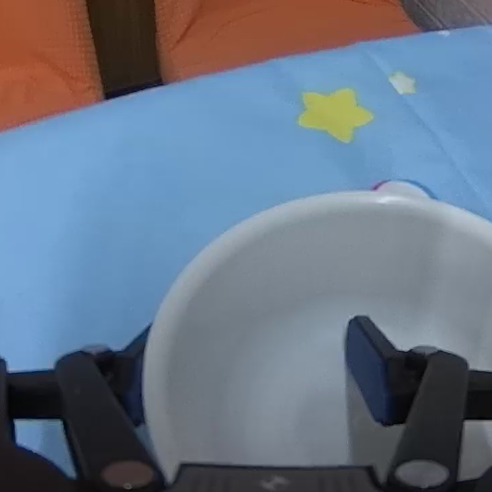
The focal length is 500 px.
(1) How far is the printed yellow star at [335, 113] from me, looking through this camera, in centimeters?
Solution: It's about 24.7 cm away.
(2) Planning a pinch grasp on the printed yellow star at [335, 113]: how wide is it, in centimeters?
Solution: 3.6 cm, roughly.
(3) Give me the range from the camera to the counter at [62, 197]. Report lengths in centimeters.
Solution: Approximately 19.8 cm.
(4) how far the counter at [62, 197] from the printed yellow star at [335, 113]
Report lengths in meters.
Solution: Best guess: 0.137 m.
